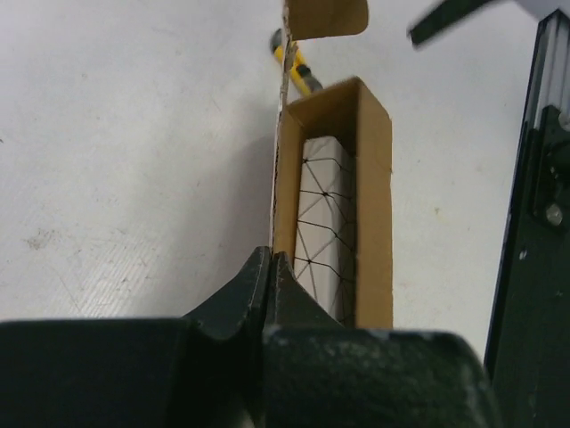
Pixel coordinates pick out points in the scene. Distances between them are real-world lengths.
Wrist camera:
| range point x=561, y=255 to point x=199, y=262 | 18.7 inches |
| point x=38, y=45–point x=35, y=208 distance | 5.4 inches |
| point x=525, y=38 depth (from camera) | 21.7 inches |
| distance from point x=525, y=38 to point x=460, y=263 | 16.3 inches |
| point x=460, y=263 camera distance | 15.7 inches |
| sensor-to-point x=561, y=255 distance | 18.3 inches |
